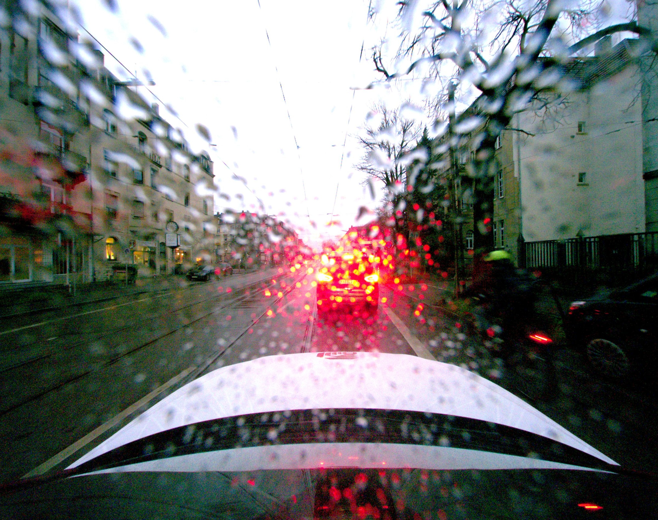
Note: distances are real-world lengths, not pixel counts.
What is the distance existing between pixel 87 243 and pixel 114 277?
3.54m

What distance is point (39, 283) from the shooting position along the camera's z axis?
14656 millimetres

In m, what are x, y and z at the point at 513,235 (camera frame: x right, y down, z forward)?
(13.72, -1.77, 18.82)

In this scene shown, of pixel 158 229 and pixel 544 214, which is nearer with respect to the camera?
pixel 544 214

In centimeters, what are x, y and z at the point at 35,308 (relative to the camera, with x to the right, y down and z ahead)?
(-1109, 184, 915)

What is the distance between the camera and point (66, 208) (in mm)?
16253

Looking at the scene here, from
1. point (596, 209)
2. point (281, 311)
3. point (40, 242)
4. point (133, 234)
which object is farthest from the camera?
point (133, 234)

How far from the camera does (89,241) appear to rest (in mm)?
18402

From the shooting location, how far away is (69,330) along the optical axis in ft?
19.6

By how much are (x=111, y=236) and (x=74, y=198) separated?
3.79 m

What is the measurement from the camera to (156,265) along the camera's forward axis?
1008 inches

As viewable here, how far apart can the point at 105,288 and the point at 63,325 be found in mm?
11209

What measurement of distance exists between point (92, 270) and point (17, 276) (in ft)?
13.5

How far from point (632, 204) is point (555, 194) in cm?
402

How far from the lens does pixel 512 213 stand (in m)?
18.8

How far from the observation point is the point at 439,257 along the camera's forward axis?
57.7 ft

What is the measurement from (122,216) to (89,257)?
4.75m

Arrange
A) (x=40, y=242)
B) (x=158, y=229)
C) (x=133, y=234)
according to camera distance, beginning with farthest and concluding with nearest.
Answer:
1. (x=158, y=229)
2. (x=133, y=234)
3. (x=40, y=242)

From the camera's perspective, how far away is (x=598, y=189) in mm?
18212

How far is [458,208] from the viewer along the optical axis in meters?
8.17

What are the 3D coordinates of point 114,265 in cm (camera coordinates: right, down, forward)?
(-1568, 50, 1758)

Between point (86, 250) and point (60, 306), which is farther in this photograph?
point (86, 250)
